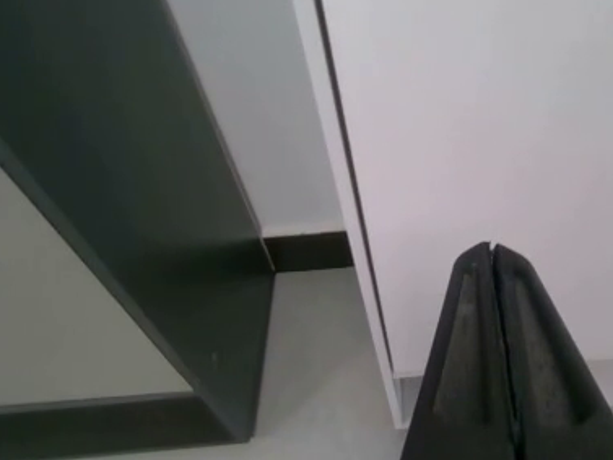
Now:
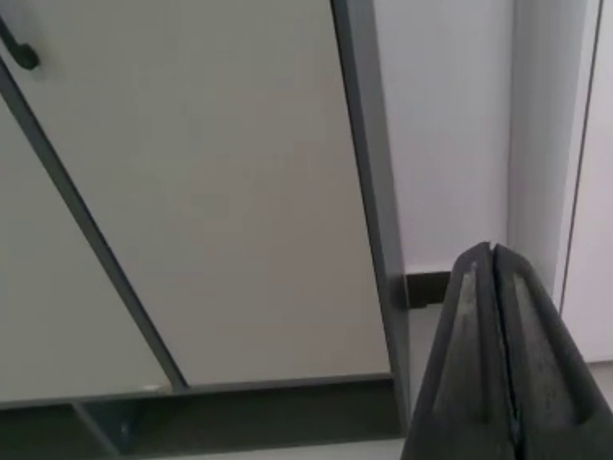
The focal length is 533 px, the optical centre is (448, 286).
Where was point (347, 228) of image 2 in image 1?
[51, 245]
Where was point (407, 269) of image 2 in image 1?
[263, 232]
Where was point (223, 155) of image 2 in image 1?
out of view
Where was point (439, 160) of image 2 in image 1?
[272, 107]
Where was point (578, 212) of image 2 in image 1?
[371, 222]
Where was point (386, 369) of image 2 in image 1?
[188, 385]
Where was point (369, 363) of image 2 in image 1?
[163, 380]
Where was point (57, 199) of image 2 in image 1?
out of view
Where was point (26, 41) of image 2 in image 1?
out of view
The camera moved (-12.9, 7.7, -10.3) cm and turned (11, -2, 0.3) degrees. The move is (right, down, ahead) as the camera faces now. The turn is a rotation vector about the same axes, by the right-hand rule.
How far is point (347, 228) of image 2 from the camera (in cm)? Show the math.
Match in image 1: (51, 245)
Lens distortion: small
Without the rotation = (51, 245) rotated by (-11, 2, -0.3) degrees = (78, 349)
Shift in x = 78 - 347 = -269 px
Pixels from centre = 78 - 448 = -370 px
Depth = (focal length · move right - pixels from centre · move ahead) / shift = (533 · (-12.9) - (-370) · (-10.3)) / (-269) = (-6875.7 - 3811) / (-269) = -10686.7 / (-269) = 39.7 cm
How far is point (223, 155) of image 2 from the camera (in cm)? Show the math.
Match in image 1: out of view, so can't triangulate
Depth by eye ≈ 35.4 cm
